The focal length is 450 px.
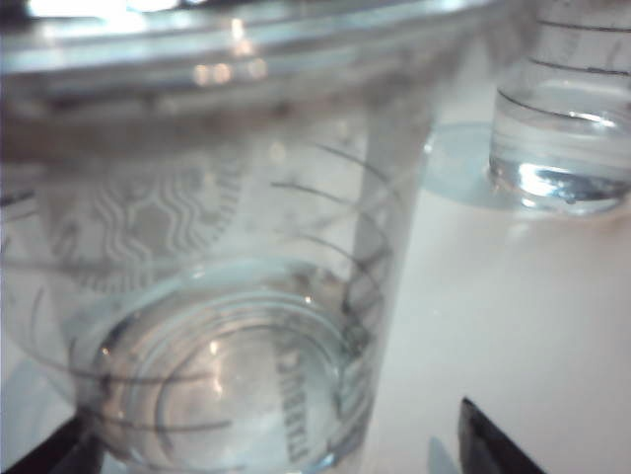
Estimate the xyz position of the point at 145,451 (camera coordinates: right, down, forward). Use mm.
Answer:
(-53, 63, 133)

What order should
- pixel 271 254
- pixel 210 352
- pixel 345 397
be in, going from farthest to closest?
pixel 271 254, pixel 210 352, pixel 345 397

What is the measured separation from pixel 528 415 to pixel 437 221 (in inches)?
3.80

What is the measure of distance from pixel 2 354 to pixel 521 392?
0.170 metres

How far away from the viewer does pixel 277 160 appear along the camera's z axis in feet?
0.849

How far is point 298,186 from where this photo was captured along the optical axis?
0.236 metres

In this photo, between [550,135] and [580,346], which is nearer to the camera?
[580,346]

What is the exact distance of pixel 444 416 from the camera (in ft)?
0.417

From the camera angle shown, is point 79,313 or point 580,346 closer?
point 580,346

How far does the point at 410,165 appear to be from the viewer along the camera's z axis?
0.248 m

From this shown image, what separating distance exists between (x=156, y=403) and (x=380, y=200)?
132 millimetres

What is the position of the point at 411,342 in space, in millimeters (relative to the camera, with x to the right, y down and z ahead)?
(29, 35, 149)

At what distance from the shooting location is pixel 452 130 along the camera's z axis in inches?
11.01

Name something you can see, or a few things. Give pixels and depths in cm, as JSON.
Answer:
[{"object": "cup", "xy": [217, 248], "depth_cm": 20.3}]

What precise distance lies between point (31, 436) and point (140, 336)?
0.047 meters

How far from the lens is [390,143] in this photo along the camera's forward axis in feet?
0.889

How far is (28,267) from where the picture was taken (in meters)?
0.206

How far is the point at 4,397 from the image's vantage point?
14.0 cm
